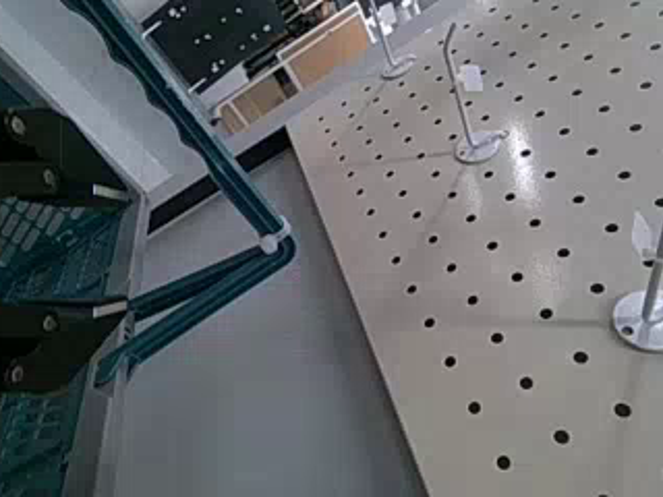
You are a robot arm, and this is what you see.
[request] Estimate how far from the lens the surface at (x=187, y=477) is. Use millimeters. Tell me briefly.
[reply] The estimated depth of the surface at (x=187, y=477) from the camera is 323 millimeters.
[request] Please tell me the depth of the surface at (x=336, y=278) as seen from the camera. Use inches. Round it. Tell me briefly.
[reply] Seen from the camera, the surface at (x=336, y=278) lies at a depth of 15 inches.
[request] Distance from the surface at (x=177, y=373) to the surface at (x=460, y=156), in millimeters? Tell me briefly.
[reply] Between the surface at (x=460, y=156) and the surface at (x=177, y=373), the distance is 303 millimeters.
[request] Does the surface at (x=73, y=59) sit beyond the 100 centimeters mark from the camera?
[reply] yep
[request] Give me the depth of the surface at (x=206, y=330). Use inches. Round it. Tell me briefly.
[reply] The surface at (x=206, y=330) lies at roughly 16 inches from the camera.
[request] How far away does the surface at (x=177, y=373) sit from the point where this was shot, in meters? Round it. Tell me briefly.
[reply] The surface at (x=177, y=373) is at a depth of 0.39 meters.
